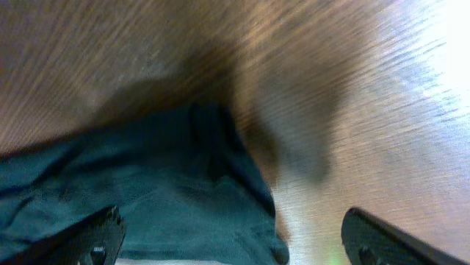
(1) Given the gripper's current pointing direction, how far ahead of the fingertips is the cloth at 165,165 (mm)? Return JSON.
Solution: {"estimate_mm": 31}
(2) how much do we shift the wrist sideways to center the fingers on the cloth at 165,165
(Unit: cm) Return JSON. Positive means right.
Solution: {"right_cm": -3.4}
